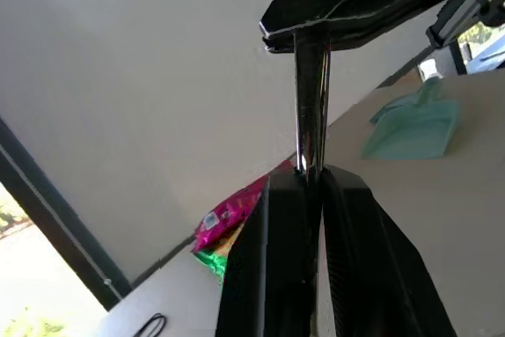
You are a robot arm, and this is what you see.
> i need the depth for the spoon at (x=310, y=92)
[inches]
about 3.6 inches
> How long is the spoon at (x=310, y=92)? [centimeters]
about 4.1 centimeters
